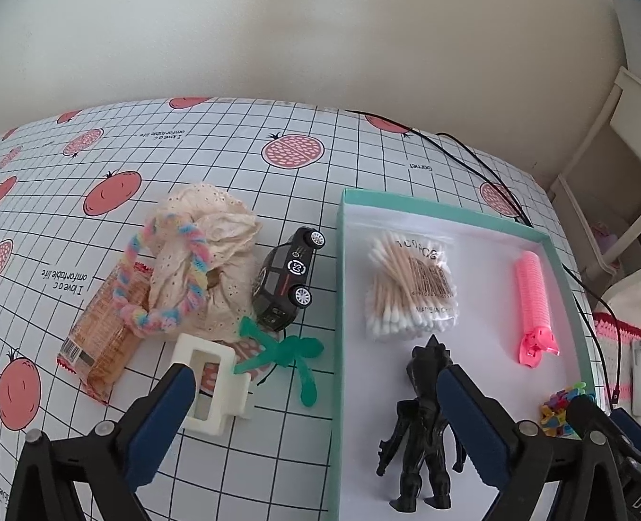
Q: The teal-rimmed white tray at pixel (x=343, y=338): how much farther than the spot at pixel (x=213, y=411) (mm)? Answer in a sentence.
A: The teal-rimmed white tray at pixel (x=343, y=338) sits deeper in the scene than the spot at pixel (x=213, y=411), by 26 millimeters.
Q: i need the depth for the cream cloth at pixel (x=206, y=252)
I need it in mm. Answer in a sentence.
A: The distance between the camera and the cream cloth at pixel (x=206, y=252) comes out to 157 millimeters.
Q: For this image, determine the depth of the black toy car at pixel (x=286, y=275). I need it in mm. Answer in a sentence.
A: From the lens, the black toy car at pixel (x=286, y=275) is about 168 millimeters away.
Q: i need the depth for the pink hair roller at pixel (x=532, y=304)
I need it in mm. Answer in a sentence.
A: By my estimate, the pink hair roller at pixel (x=532, y=304) is 195 millimeters from the camera.
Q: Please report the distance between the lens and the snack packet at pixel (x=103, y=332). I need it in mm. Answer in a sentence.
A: The distance between the camera and the snack packet at pixel (x=103, y=332) comes out to 138 millimeters.
